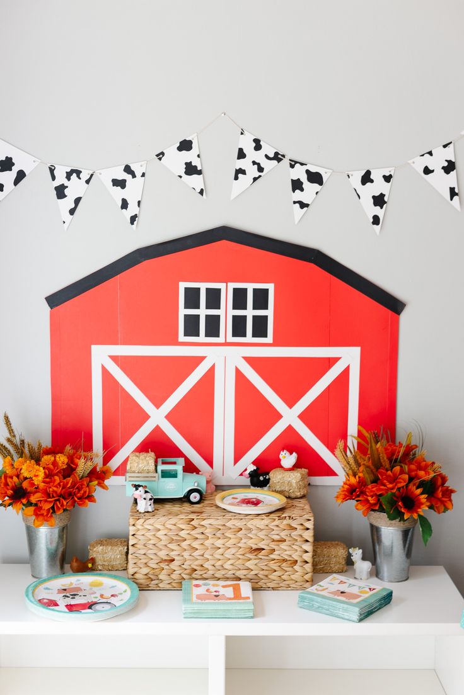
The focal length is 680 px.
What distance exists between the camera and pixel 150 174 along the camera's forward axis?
1.93m

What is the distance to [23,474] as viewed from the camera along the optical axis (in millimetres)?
1771

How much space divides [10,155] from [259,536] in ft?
4.13

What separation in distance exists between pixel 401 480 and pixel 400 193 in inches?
31.8

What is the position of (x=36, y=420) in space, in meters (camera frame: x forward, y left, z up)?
(1.99, 0.57, -0.22)

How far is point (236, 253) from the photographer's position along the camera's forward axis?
6.38ft

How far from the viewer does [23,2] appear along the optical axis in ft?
6.17

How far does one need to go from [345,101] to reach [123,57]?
0.63 metres

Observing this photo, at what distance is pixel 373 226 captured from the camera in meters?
1.95

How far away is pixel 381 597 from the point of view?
171 cm

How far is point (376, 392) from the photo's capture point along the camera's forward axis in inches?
78.2

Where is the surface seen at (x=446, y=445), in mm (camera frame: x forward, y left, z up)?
(2010, -635, -290)

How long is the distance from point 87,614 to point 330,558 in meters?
0.67

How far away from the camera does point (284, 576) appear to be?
5.90 feet

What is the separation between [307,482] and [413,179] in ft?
3.03

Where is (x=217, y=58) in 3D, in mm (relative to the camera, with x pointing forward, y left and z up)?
(1900, 41, 808)

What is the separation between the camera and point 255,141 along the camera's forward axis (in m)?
1.92

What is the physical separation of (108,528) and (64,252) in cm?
82
